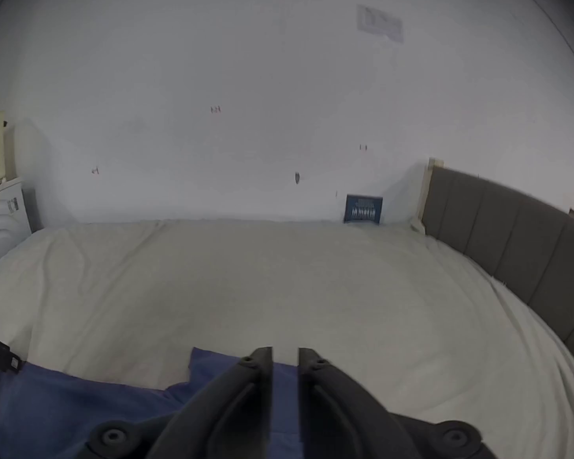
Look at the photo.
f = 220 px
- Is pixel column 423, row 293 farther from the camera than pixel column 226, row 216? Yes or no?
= no
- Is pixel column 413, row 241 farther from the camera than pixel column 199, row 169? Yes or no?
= no
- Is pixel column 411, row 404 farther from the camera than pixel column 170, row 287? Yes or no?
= no
